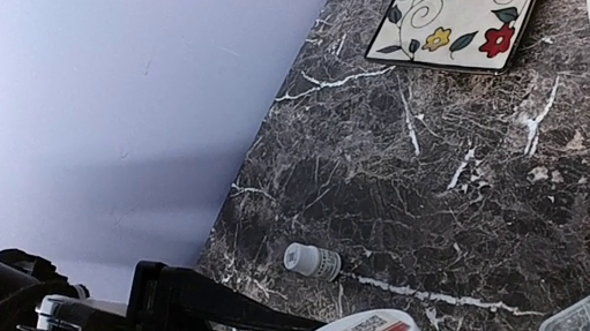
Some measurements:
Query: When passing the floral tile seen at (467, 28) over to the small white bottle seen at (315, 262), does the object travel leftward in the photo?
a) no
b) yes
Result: b
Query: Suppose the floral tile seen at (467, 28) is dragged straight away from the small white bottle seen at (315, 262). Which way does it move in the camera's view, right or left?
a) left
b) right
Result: b
